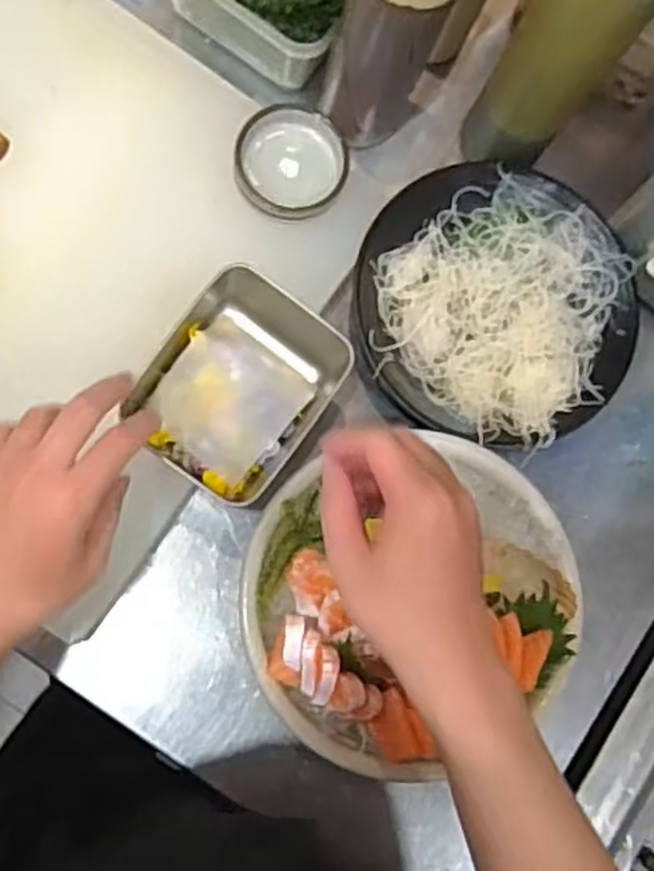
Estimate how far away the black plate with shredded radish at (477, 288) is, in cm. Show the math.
Edges: (351, 309), (639, 309)
Physical size ≈ 21.6 cm
Size in the image = 639 − 351 = 288 px
Focal length ≈ 800 px
Depth = focal length × physical size ÷ size in the image = 800 × 21.6 ÷ 288 = 60.0 cm
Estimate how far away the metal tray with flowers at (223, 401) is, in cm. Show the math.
Edges: (298, 301), (179, 470)
Physical size ≈ 13.6 cm
Size in the image = √((298 − 179)² + (470 − 301)²) = 207 px
Depth = focal length × physical size ÷ size in the image = 800 × 13.6 ÷ 207 = 52.6 cm
